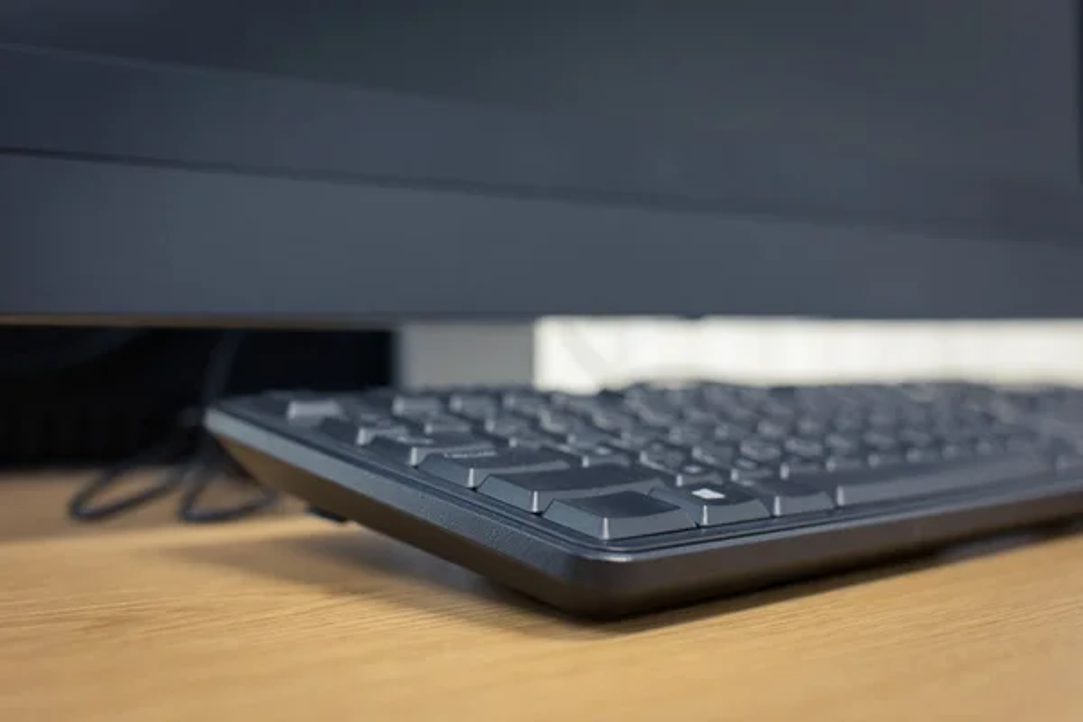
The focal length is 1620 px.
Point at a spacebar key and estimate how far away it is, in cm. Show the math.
Position in the image: (921, 479)
Edge pixels: (791, 479), (1049, 466)
Size in the image = sqrt((1049 - 791)**2 + (479 - 466)**2) = 258 px
Real size ~ 7.5 cm
Depth = focal length * real size / size in the image = 1620 * 7.5 / 258 = 47.1 cm
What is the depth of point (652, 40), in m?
0.592
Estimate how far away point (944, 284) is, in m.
0.684
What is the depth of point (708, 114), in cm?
60.8
